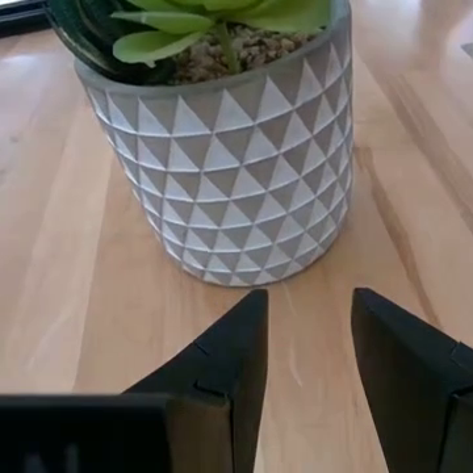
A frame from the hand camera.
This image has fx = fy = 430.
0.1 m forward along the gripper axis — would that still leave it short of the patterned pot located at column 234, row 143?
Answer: nope
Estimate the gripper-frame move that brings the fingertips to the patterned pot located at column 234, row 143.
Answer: left: 2.6 cm, up: 3.4 cm, forward: 7.8 cm
